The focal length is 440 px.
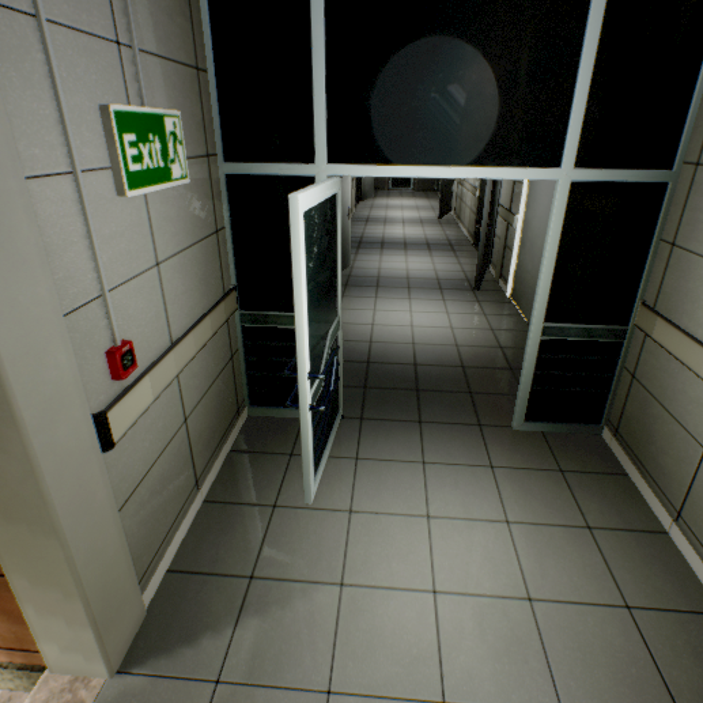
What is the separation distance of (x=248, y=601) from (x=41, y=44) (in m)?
2.58

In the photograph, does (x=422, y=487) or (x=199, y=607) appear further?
(x=422, y=487)

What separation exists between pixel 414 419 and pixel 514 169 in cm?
212

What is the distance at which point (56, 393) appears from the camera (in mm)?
1583

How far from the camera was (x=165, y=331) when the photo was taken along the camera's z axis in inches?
93.3

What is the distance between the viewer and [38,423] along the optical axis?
1516 mm

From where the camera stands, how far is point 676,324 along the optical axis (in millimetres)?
2683

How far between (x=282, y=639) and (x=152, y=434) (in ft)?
3.92

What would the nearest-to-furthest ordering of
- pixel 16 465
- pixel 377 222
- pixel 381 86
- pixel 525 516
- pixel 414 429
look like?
pixel 16 465, pixel 381 86, pixel 525 516, pixel 414 429, pixel 377 222

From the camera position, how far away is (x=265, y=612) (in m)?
2.34

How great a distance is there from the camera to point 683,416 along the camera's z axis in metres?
2.63

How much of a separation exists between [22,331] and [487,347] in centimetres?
444

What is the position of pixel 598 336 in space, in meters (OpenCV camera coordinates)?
(1.86, -0.12, 3.22)

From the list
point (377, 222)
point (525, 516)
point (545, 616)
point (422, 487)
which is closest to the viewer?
point (545, 616)

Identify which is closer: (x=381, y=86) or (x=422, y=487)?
(x=381, y=86)

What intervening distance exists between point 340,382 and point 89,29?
105 inches

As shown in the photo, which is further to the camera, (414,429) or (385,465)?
(414,429)

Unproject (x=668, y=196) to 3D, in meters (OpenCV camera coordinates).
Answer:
(2.06, -1.01, 2.71)

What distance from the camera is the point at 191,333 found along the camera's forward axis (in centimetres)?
256

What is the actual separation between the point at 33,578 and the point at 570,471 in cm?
319

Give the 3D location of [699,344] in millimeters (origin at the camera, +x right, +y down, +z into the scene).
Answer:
(1970, -46, 2421)

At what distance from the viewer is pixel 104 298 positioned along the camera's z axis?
1817 millimetres

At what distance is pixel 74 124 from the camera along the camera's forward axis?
159cm
